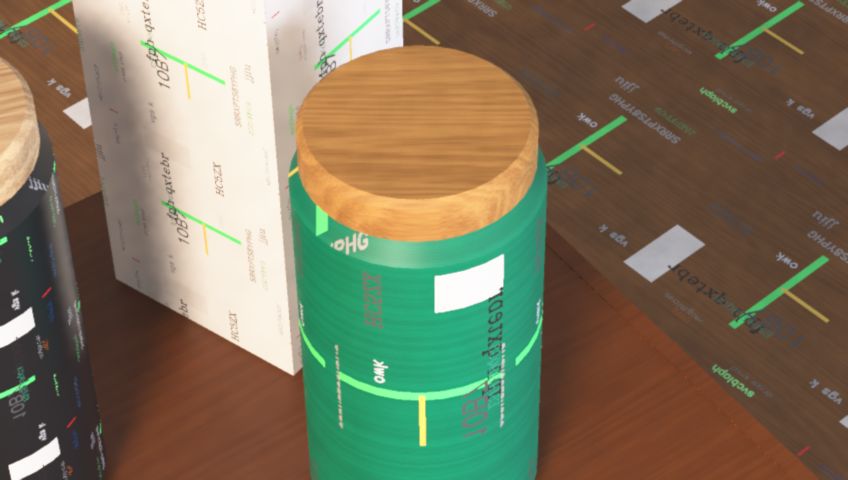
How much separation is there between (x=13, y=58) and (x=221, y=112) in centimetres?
94.0

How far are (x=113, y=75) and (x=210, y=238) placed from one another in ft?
0.197

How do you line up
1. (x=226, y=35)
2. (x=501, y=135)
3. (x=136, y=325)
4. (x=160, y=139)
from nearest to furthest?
(x=501, y=135), (x=226, y=35), (x=160, y=139), (x=136, y=325)

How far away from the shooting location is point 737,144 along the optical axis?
1497 millimetres

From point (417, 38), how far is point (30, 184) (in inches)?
39.22

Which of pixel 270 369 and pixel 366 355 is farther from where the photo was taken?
pixel 270 369

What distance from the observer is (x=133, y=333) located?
0.739 metres

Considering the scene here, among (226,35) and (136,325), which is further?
(136,325)

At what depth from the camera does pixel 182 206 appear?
0.703 metres

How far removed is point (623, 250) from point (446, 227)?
33.87 inches

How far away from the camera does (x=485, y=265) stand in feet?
1.935

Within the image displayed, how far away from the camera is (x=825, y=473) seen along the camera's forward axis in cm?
130.3

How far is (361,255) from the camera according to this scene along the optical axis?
586mm

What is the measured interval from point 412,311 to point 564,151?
2.978 feet

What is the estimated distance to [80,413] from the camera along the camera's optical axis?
65.5 centimetres

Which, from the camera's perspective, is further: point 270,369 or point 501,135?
point 270,369

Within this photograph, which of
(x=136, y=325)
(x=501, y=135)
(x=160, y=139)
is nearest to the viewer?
(x=501, y=135)

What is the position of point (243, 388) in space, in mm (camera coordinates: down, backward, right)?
(47, -721, -57)

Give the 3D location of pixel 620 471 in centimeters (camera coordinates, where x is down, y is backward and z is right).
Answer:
(7.1, -69.6, 6.0)

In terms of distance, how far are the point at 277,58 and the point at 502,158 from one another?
0.084 m

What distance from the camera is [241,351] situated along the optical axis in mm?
732

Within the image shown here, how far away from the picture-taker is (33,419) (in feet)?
2.081

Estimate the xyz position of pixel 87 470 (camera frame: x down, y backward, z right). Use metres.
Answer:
(0.068, -0.671, -0.099)
